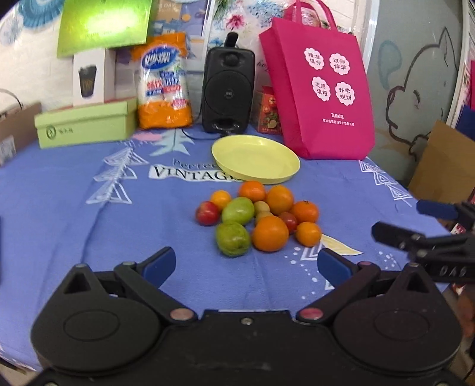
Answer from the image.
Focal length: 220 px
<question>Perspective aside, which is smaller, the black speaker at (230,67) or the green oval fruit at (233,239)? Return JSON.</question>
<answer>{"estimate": "green oval fruit"}</answer>
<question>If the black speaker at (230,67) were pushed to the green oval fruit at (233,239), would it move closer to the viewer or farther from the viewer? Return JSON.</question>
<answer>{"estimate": "closer"}</answer>
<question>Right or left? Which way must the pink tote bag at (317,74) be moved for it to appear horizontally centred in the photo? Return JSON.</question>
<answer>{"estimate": "left"}</answer>
